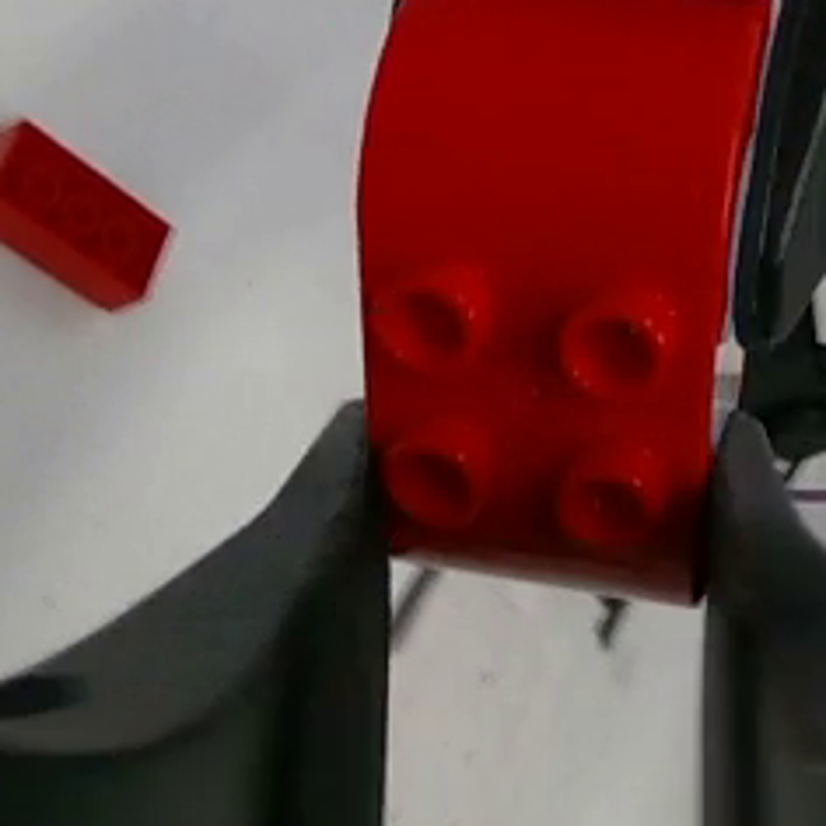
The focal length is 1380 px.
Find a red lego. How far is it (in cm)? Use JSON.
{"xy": [558, 120], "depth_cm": 11.2}
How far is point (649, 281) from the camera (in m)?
0.113
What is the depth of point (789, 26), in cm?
12.7
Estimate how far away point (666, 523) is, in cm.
12.1
